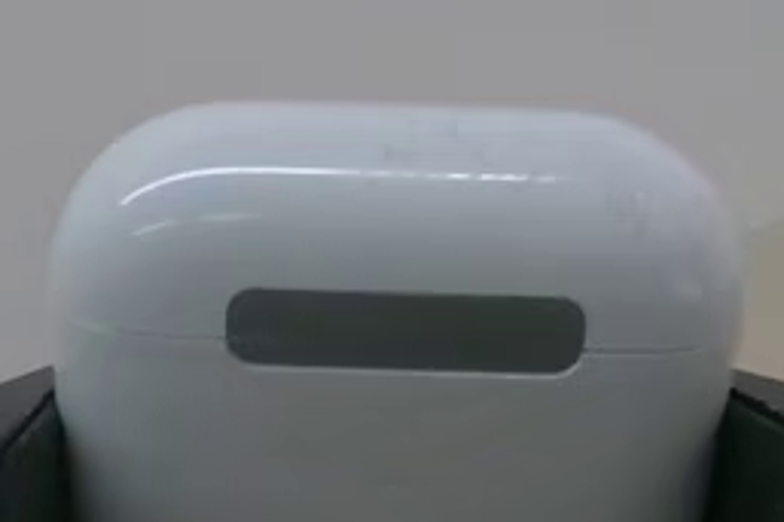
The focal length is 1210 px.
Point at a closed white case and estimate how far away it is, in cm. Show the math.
Location: (392, 373)
Opposite edges: (55, 367), (726, 389)
Apparent size = sqrt((726 - 55)^2 + (389 - 367)^2) = 671 px
True size: about 4.8 cm
Distance from the camera = focal length * true size / apparent size = 1210 * 4.8 / 671 = 8.7 cm
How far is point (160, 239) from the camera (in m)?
0.08
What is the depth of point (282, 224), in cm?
8.2
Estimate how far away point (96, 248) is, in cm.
8.3
